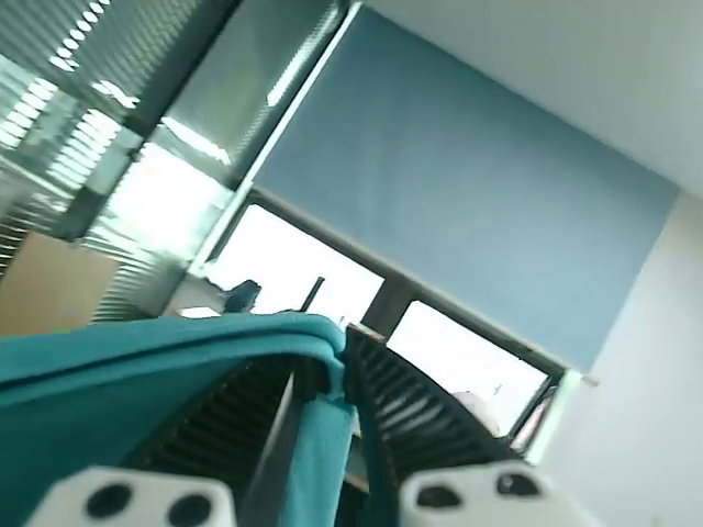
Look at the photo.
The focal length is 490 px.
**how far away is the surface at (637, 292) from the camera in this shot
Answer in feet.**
~9.1 feet

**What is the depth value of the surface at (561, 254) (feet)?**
~8.8 feet

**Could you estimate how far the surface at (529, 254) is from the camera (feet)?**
~8.8 feet

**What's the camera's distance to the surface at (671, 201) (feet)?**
~9.1 feet

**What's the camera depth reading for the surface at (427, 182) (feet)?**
~8.8 feet

